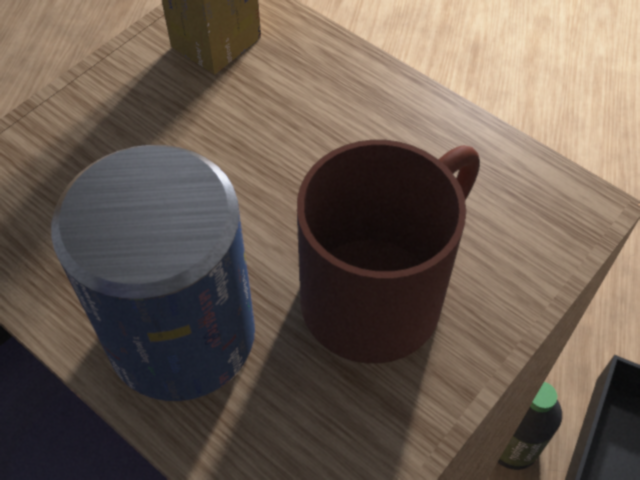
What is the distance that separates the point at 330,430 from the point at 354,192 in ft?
0.378

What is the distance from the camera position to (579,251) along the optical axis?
0.443m

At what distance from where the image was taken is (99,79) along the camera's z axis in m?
0.511

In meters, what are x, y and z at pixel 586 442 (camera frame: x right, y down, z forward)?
(0.306, 0.232, 0.941)

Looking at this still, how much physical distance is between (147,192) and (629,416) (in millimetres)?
873

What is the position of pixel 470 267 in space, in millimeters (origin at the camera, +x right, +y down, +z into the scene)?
(80, 15, 438)

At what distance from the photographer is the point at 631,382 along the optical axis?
40.24 inches

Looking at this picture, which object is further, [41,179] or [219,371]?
[41,179]

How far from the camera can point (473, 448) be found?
0.450m

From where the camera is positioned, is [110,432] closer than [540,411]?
Yes

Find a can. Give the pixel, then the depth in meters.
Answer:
[159,268], 0.308 meters

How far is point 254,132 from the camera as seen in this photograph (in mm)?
488

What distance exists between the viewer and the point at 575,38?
1401mm

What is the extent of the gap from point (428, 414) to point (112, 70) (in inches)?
11.43

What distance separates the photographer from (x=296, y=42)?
1.736 feet

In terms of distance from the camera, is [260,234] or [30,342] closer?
[30,342]

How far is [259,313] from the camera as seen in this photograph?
1.385 ft

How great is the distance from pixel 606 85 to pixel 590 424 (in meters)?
0.621
